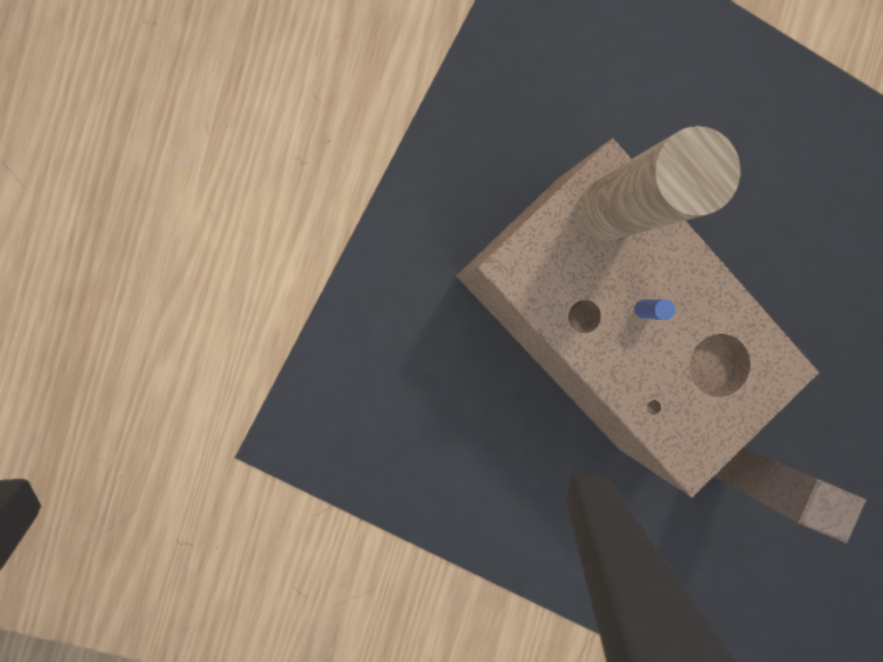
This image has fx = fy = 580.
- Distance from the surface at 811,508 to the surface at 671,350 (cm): 6.5 cm
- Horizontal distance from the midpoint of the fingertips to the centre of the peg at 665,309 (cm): 9.6 cm
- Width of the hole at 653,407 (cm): 0.5 cm
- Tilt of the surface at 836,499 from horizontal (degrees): 1°
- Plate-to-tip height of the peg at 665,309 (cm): 1.4 cm
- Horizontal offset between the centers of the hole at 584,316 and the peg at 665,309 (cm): 1.9 cm
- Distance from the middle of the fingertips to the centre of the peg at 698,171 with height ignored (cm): 9.9 cm
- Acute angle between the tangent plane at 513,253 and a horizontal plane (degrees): 0°
